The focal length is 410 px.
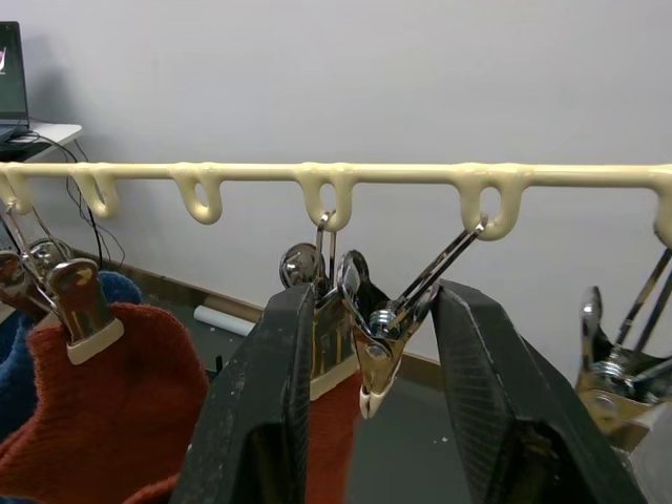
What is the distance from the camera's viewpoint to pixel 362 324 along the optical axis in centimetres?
10.3

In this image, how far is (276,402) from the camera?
6.1 centimetres

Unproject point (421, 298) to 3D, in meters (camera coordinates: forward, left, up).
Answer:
(0.104, -0.021, -0.013)

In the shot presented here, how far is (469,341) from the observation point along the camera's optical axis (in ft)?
0.25

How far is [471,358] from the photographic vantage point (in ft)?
0.25

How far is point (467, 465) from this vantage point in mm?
76

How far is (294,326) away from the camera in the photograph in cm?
7.7

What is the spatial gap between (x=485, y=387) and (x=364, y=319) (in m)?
0.04

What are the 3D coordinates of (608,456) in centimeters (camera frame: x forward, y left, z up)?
(5.8, -3.9, -3.0)

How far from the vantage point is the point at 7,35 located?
0.87m

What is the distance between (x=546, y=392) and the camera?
0.06m

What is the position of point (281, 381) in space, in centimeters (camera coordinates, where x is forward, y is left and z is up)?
(6.4, 0.9, -2.1)

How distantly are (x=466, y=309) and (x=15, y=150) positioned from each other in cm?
105.2

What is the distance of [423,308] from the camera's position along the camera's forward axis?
10.4 cm
